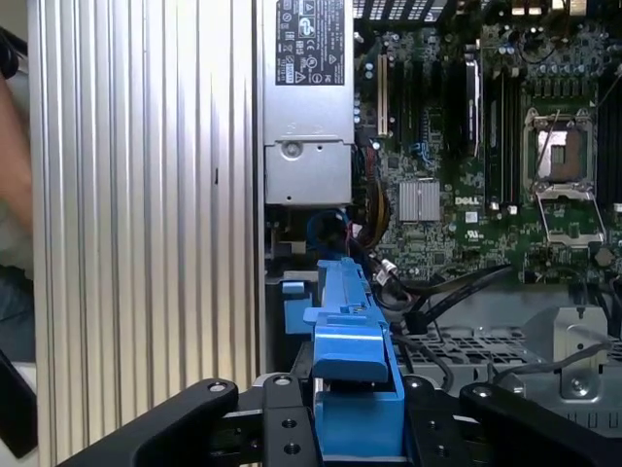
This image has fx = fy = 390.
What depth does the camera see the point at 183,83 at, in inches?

Roughly 17.5in.

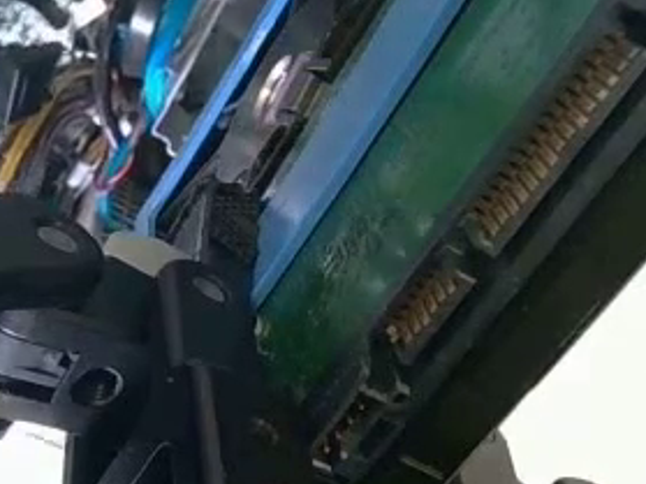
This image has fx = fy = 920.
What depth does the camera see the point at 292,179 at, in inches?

Roughly 5.5in.

